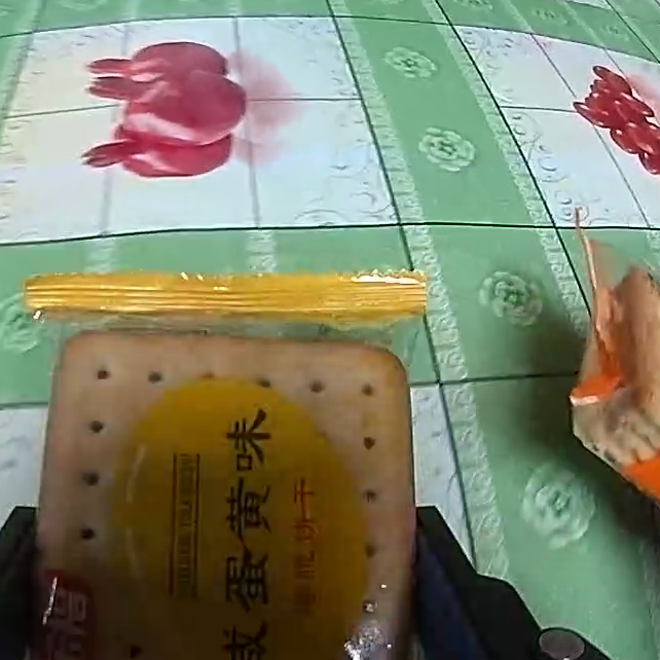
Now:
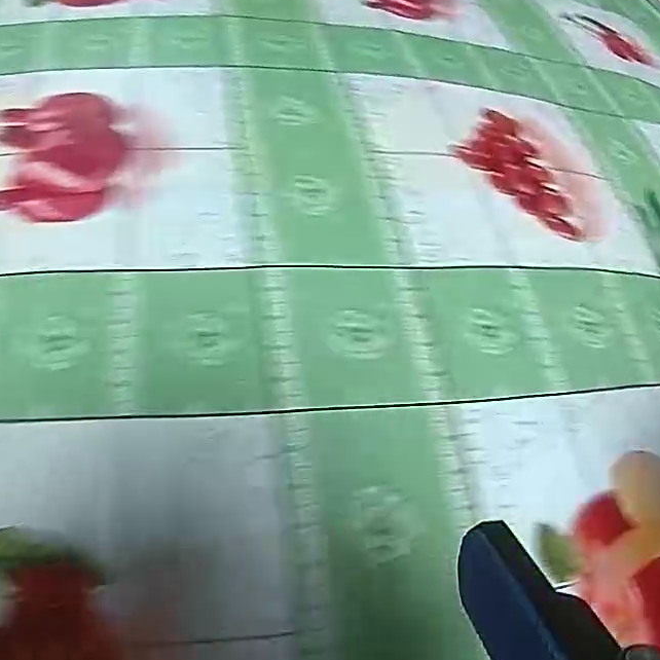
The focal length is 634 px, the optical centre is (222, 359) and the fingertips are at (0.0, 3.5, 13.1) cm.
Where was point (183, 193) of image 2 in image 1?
[308, 146]
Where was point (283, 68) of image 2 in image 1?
[390, 19]
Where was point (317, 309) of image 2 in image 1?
[471, 270]
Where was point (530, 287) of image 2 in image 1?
out of view
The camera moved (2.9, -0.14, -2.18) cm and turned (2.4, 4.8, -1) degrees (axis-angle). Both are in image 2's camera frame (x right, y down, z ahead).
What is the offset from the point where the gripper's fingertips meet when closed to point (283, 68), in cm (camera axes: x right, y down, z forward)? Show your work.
Same point in image 1: (390, 19)
Lens distortion: too large to triangulate
Estimated depth ≈ 29.9 cm
Right of the camera ≈ 3.1 cm
Down from the camera ≈ -14.9 cm
Offset = (right, down, depth) − fingertips = (3.1, -14.9, 29.9) − (0.0, 3.5, 13.1) = (3.1, -18.4, 16.8) cm
Between the fingers? no
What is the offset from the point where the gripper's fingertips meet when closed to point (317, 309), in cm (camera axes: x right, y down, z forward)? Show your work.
Same point in image 1: (471, 270)
Lens distortion: too large to triangulate
Estimated depth ≈ 21.6 cm
Right of the camera = (x − centre x) × depth ÷ focal length = (317 − 222) × 21.6 ÷ 634 = 3.2 cm
Down from the camera = (y − centre y) × depth ÷ focal length = (309 − 359) × 21.6 ÷ 634 = -1.7 cm
Offset = (right, down, depth) − fingertips = (3.2, -1.7, 21.6) − (0.0, 3.5, 13.1) = (3.2, -5.2, 8.5) cm
Between the fingers? no
